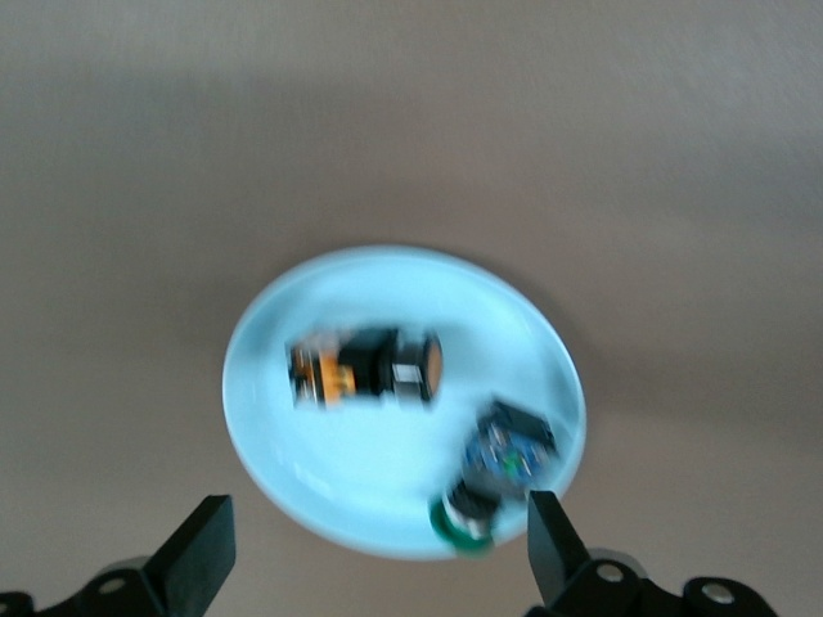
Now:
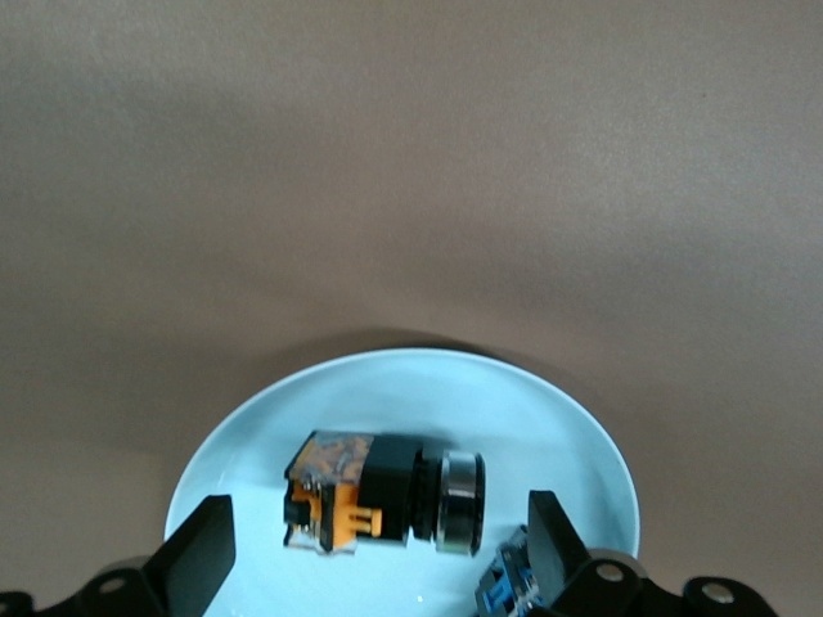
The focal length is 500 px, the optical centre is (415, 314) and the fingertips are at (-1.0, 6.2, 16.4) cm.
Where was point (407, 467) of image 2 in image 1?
[375, 344]
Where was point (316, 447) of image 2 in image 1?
[314, 333]
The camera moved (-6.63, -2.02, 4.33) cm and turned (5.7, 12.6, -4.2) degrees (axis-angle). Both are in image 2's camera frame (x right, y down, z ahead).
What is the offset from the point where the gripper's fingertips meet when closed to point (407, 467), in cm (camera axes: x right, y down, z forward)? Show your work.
Same point in image 1: (375, 344)
Lens distortion: small
With the camera's turn undone = (375, 344) rotated by (-5.7, -12.6, 4.2) degrees = (255, 390)
Parallax in x = 255 - 407 = -152 px
Pixels from centre = 255 - 415 = -160 px
Depth = (focal length · move right - pixels from centre · move ahead) / parallax = (500 · (-6.63) - (-160) · 4.33) / (-152) = (-3315 - (-692.8)) / (-152) = -2622.2 / (-152) = 17.3 cm
Right of the camera = (x - centre x) · depth / focal length = (407 - 415) · 17.3 / 500 = -0.3 cm
Down from the camera = (y - centre y) · depth / focal length = (467 - 314) · 17.3 / 500 = 5.3 cm
Offset = (right, down, depth) - fingertips = (-0.3, 5.3, 17.3) - (-1.0, 6.2, 16.4) = (0.7, -0.9, 0.9) cm
Would closing now pinch that exact spot? maybe
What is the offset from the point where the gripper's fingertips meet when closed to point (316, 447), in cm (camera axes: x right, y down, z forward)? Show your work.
Same point in image 1: (314, 333)
Lens distortion: small
With the camera's turn undone = (314, 333) rotated by (-5.7, -12.6, 4.2) degrees = (188, 374)
Parallax in x = 188 - 316 = -128 px
Pixels from centre = 188 - 415 = -227 px
Depth = (focal length · move right - pixels from centre · move ahead) / parallax = (500 · (-6.63) - (-227) · 4.33) / (-128) = (-3315 - (-982.91)) / (-128) = -2332.09 / (-128) = 18.2 cm
Right of the camera = (x - centre x) · depth / focal length = (316 - 415) · 18.2 / 500 = -3.6 cm
Down from the camera = (y - centre y) · depth / focal length = (447 - 314) · 18.2 / 500 = 4.8 cm
Offset = (right, down, depth) - fingertips = (-3.6, 4.8, 18.2) - (-1.0, 6.2, 16.4) = (-2.6, -1.4, 1.8) cm
Would closing now pinch that exact spot? no
